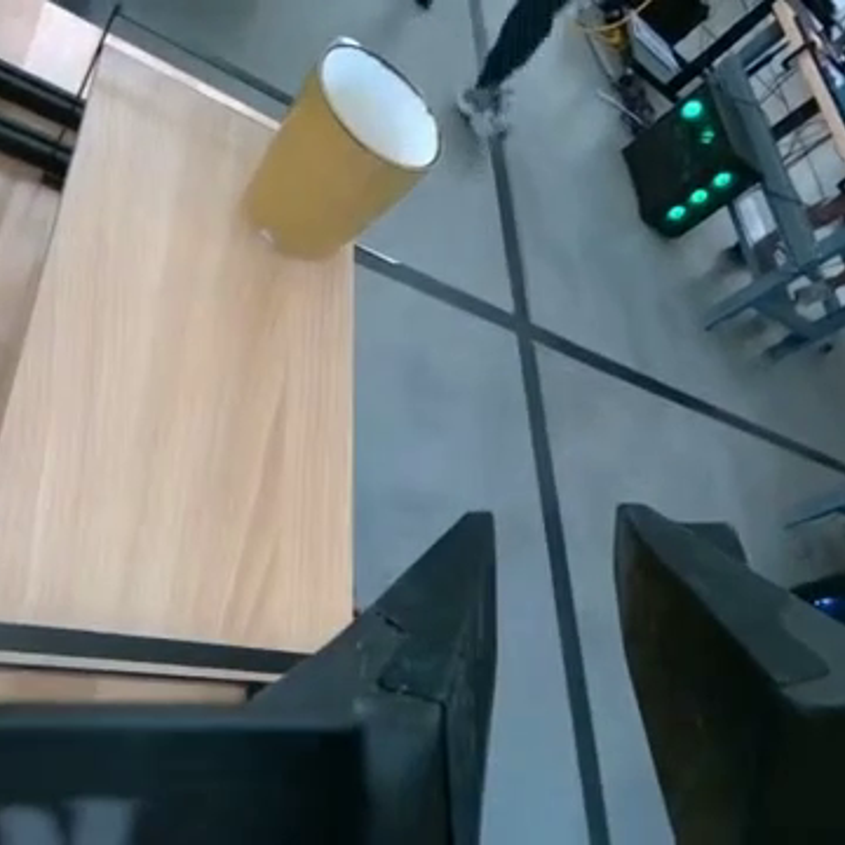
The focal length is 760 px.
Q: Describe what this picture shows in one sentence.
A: A dark two-jawed gripper is held above a grey floor with dark lines, beside a light wooden surface with a yellow cup with a white interior near its edge.
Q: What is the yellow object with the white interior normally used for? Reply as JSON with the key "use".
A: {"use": "holding drinks"}
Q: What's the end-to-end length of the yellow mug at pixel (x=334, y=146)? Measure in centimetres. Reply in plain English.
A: The true length of the yellow mug at pixel (x=334, y=146), not its pixel size, is 13.9 cm.
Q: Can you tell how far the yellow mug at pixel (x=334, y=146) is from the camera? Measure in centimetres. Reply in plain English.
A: Along the camera's viewing axis, the yellow mug at pixel (x=334, y=146) is 45.7 cm out.
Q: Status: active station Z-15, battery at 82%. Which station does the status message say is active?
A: The active station is Z-15.
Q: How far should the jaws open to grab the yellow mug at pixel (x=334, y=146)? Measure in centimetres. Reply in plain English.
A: The yellow mug at pixel (x=334, y=146) has a width of 8.5 cm.
